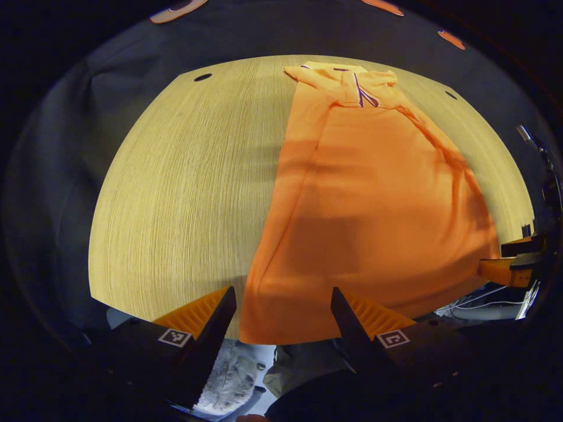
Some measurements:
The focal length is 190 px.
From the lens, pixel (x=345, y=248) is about 0.190 m away.
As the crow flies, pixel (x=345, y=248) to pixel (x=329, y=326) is 0.101 m.
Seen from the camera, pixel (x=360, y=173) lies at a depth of 0.221 m.
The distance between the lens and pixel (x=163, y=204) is 0.233 m.
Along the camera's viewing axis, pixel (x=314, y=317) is 0.165 m out.
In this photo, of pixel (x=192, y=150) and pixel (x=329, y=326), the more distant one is pixel (x=192, y=150).
